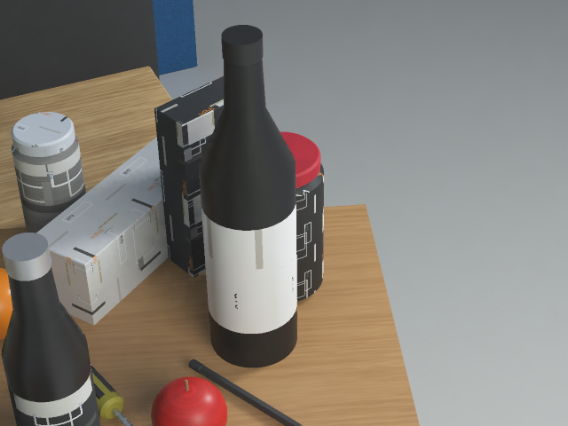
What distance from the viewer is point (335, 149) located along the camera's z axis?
2.673 metres

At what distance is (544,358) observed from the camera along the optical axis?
2.144 meters

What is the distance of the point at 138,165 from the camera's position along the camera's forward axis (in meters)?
1.132

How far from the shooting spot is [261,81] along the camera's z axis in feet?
2.880

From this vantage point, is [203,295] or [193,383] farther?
[203,295]

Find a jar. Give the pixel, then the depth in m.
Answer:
[46, 167], 1.070 m

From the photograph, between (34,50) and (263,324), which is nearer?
(263,324)

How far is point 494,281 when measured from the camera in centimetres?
231.0

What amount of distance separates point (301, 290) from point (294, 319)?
57 mm

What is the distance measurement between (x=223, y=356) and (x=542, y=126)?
1.859m

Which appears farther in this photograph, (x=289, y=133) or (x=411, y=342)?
(x=411, y=342)

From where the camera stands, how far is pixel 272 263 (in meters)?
0.950

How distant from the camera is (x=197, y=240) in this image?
108.8 centimetres

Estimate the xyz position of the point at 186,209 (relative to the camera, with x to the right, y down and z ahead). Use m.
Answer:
(-0.087, -0.003, 1.062)

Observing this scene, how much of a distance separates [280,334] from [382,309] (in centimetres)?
11.7

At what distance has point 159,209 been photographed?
42.94 inches

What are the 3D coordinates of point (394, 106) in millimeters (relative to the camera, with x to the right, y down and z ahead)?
(261, -253, 2812)

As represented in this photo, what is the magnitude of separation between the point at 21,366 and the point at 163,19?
2.112m
